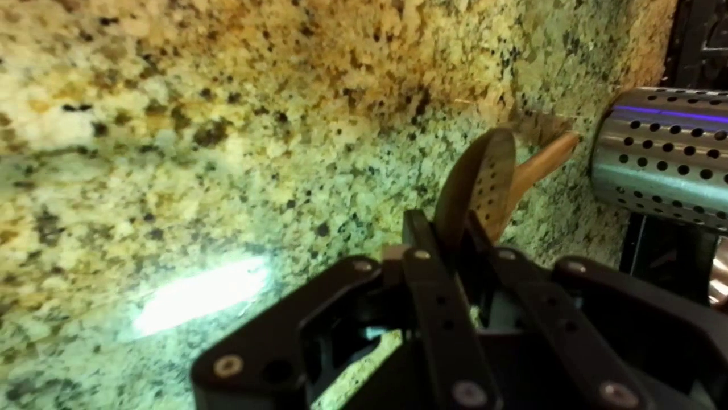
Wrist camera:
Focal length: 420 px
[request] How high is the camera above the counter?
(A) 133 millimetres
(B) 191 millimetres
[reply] B
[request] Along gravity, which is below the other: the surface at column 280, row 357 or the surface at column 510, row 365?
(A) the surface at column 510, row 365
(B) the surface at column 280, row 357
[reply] B
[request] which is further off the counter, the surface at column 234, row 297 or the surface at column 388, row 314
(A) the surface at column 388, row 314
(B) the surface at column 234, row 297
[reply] A
